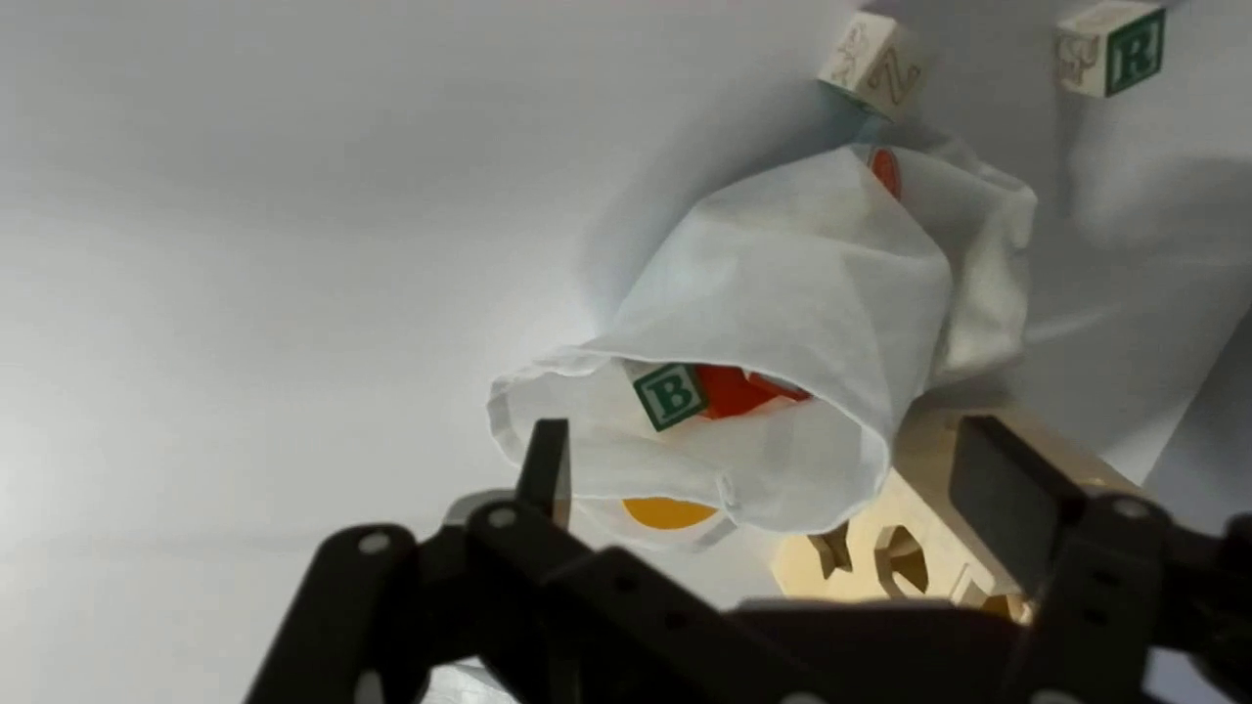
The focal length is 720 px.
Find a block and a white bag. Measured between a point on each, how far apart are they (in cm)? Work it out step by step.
Block: at (1110, 40), depth ≈ 32.2 cm
White bag: at (793, 289), depth ≈ 27.8 cm
Offset in the image plane ≈ 19.1 cm
Depth offset = 32.2 - 27.8 = 4.4 cm
Straight-line distance = sqrt(offset in the image plane^2 + depth offset^2) = sqrt(19.1^2 + 4.4^2) = 19.6 cm
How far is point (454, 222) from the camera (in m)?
0.305
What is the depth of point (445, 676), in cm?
45.6
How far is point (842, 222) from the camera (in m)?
0.289
